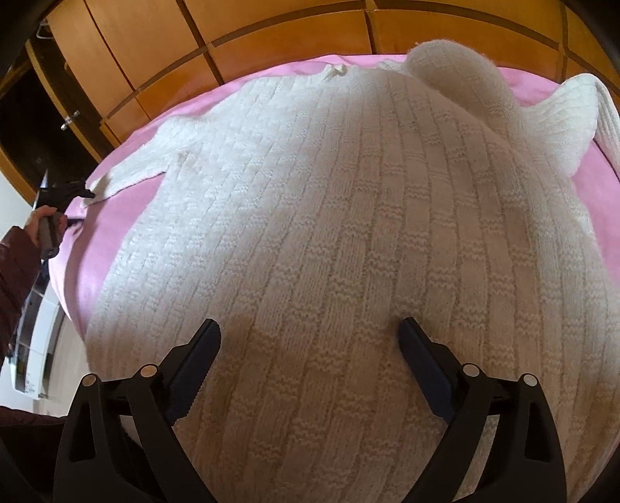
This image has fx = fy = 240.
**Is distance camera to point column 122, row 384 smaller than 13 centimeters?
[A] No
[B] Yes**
[B] Yes

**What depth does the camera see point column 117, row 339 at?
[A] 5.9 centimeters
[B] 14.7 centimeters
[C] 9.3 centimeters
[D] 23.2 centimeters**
[B] 14.7 centimeters

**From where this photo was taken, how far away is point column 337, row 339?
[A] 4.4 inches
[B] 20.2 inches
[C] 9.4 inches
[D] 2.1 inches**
[A] 4.4 inches

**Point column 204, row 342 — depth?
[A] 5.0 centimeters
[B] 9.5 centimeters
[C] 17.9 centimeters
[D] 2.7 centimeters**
[B] 9.5 centimeters

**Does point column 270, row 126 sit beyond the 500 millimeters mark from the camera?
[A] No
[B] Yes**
[A] No

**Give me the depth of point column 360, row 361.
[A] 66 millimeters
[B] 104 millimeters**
[B] 104 millimeters

